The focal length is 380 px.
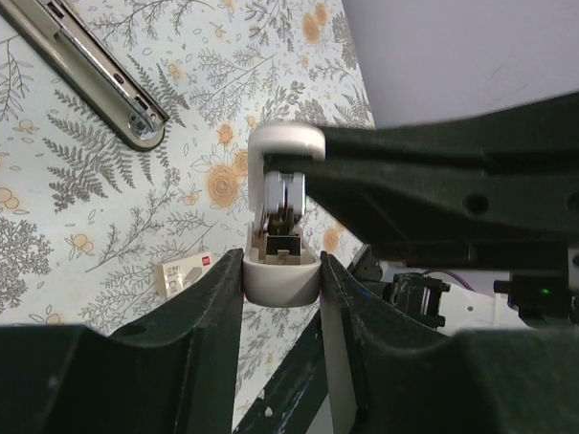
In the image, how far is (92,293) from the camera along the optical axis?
294 millimetres

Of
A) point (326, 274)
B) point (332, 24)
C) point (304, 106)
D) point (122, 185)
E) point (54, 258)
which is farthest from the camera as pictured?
point (332, 24)

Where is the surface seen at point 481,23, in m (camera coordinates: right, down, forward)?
(0.282, -0.284, 0.546)

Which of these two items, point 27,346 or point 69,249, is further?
point 69,249

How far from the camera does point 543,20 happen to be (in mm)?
507

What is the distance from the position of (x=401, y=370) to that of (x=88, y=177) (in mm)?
303

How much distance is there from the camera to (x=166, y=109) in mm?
346

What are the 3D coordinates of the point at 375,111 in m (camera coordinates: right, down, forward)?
(0.162, -0.199, 0.706)

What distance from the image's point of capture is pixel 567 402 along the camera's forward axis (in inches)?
1.17

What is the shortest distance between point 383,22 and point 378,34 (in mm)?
21

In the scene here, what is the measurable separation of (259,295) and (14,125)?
0.235 metres

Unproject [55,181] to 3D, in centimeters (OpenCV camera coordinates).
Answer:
(-17.2, -2.6, 27.3)

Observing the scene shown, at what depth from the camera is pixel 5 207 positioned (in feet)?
0.817

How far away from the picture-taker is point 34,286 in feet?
0.862

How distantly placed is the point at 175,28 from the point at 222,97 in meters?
0.079

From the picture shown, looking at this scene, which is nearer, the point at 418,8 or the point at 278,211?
the point at 278,211

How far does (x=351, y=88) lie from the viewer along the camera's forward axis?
2.002ft

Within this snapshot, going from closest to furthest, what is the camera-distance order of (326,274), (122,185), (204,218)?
(326,274)
(122,185)
(204,218)

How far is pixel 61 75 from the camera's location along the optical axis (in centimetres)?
27.4

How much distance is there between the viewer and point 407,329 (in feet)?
0.243

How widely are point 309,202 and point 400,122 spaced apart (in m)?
0.292

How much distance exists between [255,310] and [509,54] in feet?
1.694
